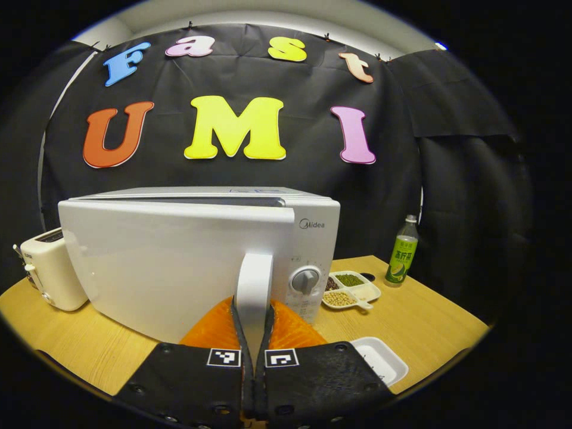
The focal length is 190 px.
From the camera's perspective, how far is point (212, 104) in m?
0.535

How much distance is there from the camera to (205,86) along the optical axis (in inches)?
20.20

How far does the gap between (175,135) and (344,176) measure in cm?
62.6

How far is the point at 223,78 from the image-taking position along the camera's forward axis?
0.531 m

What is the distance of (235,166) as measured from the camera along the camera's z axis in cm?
58.9

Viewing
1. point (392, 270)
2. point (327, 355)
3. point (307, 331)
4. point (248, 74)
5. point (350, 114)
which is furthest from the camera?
point (350, 114)

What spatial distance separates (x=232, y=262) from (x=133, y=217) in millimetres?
98

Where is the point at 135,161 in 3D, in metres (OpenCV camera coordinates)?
(-0.488, -0.208, 0.461)

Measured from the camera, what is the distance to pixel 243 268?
0.413 ft

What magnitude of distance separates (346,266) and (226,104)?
73.2 cm

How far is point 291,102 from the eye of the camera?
24.62 inches

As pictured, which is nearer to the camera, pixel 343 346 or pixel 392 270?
pixel 343 346

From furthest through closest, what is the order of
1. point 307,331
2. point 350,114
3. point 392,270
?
point 350,114, point 392,270, point 307,331

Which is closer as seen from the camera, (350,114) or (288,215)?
(288,215)

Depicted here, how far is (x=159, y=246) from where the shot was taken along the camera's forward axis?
131mm

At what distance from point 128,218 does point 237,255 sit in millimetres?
105

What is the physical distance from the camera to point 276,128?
621mm

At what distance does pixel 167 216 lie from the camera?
127 mm

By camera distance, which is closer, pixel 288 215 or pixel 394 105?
pixel 288 215

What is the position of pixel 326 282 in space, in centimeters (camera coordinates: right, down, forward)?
(6.0, 10.9, 25.2)

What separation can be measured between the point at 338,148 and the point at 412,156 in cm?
42.6

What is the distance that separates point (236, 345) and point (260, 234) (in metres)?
0.088

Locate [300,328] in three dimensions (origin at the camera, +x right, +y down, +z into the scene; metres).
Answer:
(0.011, 0.075, 0.093)
